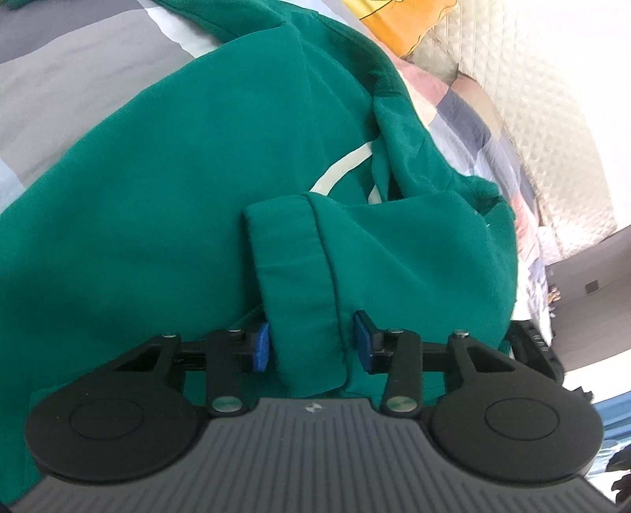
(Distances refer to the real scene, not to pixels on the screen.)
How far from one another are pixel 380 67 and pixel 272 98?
23.9 cm

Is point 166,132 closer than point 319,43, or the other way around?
point 166,132

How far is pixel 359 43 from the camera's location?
36.8 centimetres

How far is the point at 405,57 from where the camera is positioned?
753mm

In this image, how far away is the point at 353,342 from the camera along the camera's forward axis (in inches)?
5.64

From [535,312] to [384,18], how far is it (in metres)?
0.981

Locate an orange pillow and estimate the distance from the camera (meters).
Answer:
(378,23), 0.634 meters

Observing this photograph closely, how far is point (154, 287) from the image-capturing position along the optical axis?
133 millimetres

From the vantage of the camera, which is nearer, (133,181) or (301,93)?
(133,181)

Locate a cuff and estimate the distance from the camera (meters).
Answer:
[299, 284], 0.147 meters

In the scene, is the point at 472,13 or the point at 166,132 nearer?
the point at 166,132

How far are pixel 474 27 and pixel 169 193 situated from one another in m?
1.075

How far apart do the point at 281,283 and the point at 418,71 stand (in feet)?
2.426

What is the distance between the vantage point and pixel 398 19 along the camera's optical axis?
0.646 m

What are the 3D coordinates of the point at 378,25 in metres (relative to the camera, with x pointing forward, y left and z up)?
(0.637, -0.168, 0.603)

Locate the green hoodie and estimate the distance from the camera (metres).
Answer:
(157, 197), 0.144 metres

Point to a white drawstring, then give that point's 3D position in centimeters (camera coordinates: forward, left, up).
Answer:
(343, 169), at (27.4, -2.5, 7.3)

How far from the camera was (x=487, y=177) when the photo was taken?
68.6cm

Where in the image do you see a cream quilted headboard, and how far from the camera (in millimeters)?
[532,98], 762 millimeters

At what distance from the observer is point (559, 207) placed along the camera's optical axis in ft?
3.129

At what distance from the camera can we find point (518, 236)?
0.739m

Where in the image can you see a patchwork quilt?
(59, 79)

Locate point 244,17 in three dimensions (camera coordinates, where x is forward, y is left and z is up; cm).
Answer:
(22.1, 7.0, 22.2)
